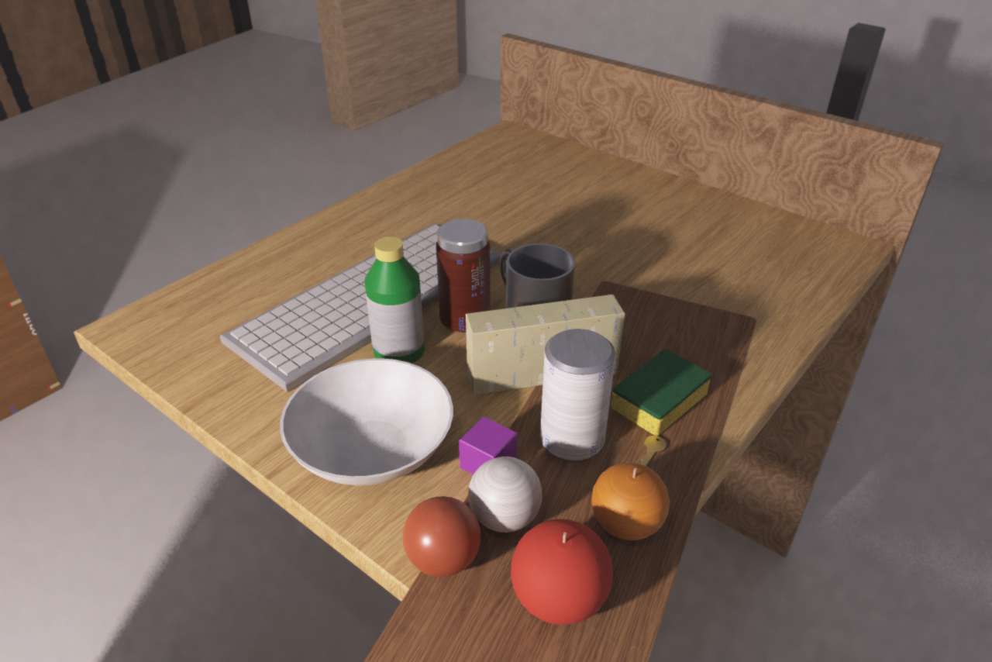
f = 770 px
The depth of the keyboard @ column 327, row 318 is 36.8 in.
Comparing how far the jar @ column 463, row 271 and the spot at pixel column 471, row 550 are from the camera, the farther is the jar @ column 463, row 271.
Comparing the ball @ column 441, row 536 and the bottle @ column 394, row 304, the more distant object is the bottle.
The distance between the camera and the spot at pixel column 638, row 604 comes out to 25.4 in.
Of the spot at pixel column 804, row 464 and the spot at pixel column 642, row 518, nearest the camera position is the spot at pixel column 642, row 518.
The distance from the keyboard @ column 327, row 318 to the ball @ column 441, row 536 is 15.5 in.
